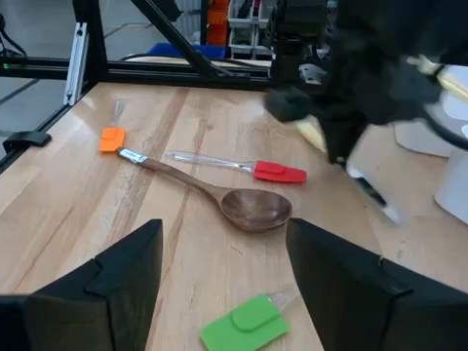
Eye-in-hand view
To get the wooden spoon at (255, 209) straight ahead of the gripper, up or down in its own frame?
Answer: down
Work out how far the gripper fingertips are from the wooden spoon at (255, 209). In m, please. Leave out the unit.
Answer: 0.204
